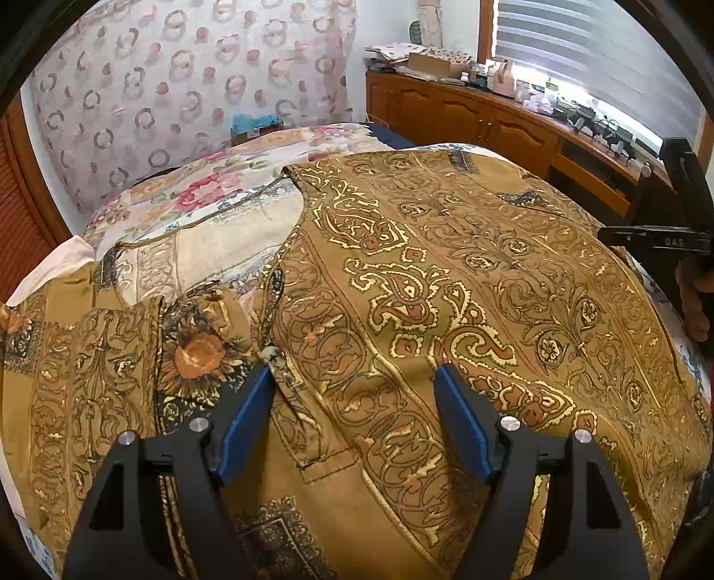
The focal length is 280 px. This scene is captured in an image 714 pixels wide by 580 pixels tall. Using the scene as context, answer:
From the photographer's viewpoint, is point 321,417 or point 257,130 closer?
point 321,417

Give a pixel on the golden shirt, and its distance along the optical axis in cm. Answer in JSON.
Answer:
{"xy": [446, 276], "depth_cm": 15.2}

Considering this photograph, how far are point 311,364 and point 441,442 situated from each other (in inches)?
2.64

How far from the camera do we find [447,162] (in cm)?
24.4

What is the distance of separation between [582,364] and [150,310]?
0.850 feet

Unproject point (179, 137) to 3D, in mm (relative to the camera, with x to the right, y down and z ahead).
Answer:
(-1139, -1033, 1291)

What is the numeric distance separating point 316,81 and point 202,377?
6.664 ft

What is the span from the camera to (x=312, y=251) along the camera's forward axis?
0.165 metres

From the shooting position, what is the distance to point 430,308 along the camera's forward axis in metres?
0.138

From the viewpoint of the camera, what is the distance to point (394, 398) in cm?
11.0

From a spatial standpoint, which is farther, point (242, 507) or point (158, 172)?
point (158, 172)

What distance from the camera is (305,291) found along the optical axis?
14.4 cm

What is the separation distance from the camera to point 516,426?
6.8cm

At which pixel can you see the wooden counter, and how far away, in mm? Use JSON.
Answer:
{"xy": [512, 111], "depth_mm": 859}

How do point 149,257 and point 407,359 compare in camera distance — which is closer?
point 407,359

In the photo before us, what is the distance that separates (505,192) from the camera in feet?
0.696

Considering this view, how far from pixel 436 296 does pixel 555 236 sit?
13.3 centimetres

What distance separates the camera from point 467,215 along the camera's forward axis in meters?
0.194

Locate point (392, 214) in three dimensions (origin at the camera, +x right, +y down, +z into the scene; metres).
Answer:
(0.027, -0.059, 0.192)
